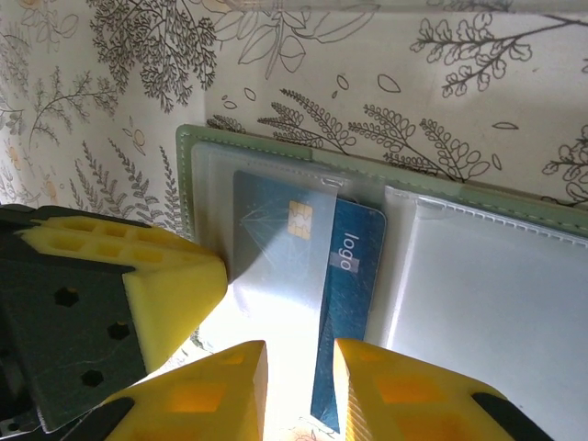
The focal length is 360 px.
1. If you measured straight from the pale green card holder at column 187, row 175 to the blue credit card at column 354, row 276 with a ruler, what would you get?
0.075 m
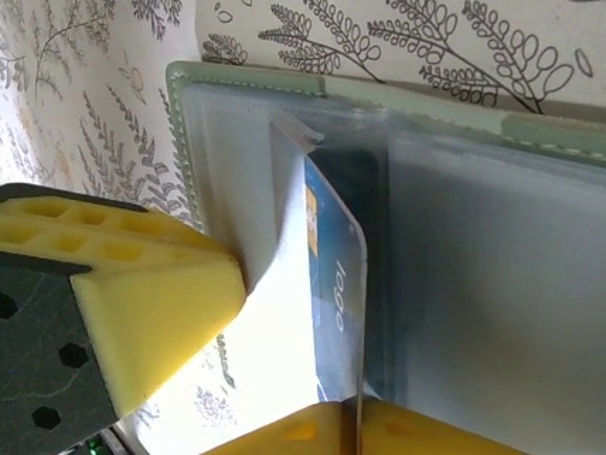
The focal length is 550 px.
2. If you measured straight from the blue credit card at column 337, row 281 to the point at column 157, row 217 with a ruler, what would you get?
0.075 m
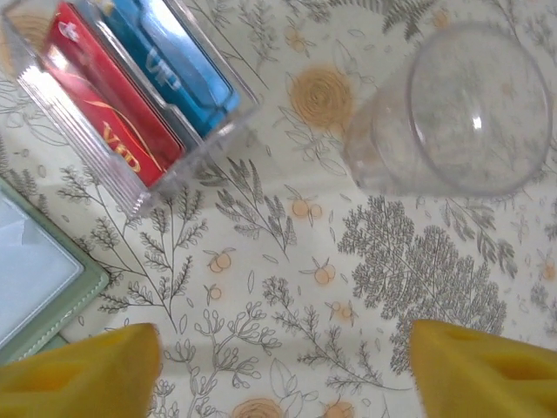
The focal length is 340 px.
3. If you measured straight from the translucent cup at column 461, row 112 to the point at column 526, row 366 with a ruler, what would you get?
0.185 m
